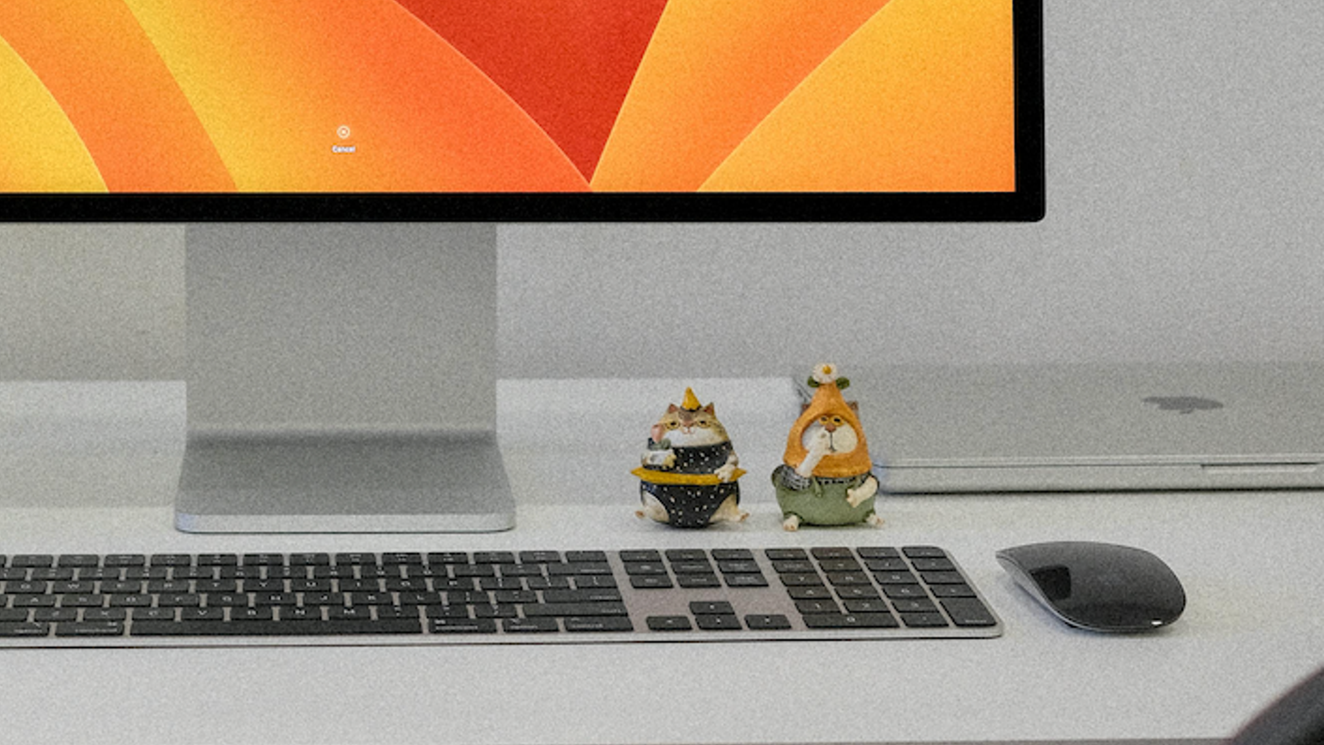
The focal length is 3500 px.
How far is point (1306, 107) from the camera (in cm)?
187.5
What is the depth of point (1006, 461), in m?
1.57
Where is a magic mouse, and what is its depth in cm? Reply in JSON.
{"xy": [1097, 585], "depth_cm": 138.4}
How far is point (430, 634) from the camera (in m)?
1.37
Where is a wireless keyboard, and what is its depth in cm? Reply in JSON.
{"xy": [452, 596], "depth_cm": 140.2}
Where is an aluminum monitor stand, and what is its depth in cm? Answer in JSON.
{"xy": [341, 380], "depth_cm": 157.8}
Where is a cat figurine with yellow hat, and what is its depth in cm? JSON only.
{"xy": [827, 461], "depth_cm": 150.6}
